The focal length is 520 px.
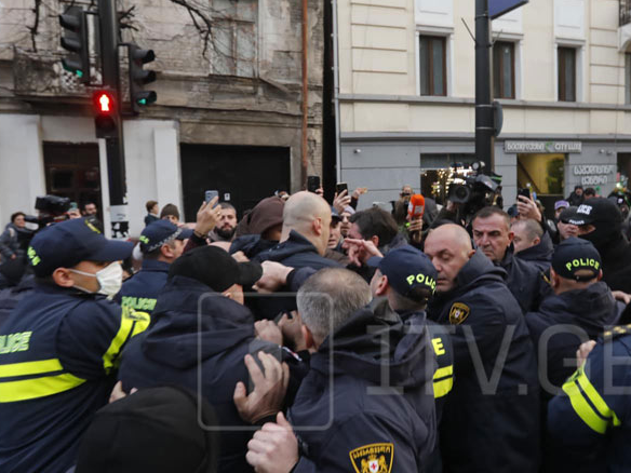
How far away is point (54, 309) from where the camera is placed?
8.34 ft

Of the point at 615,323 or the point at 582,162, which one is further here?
the point at 582,162

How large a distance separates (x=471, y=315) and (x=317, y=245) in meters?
1.18

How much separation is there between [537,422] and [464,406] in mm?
430

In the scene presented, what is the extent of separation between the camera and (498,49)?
15082 millimetres

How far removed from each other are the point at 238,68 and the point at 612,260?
12315 mm

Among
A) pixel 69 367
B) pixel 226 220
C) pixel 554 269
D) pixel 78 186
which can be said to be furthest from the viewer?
pixel 78 186

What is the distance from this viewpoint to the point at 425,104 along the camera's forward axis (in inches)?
570

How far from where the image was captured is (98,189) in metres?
14.0

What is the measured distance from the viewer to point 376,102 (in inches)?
557

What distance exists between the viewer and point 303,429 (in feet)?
5.88

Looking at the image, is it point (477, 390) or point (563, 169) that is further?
point (563, 169)

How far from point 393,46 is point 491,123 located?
8895mm

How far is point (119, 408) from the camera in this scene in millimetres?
1315

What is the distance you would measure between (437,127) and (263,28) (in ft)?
18.5

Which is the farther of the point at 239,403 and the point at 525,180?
the point at 525,180

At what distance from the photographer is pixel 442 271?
9.88ft

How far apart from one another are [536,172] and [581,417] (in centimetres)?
1531

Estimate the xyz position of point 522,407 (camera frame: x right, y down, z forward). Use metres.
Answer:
(1.08, 0.89, 2.63)

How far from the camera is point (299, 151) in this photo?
14.9 m

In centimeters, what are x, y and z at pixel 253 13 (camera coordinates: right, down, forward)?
(-170, -627, 1468)

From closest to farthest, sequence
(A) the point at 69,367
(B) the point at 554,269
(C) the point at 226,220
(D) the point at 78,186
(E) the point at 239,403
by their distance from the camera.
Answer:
(E) the point at 239,403 < (A) the point at 69,367 < (B) the point at 554,269 < (C) the point at 226,220 < (D) the point at 78,186

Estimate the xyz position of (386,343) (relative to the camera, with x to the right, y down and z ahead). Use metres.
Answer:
(0.25, 0.38, 1.83)
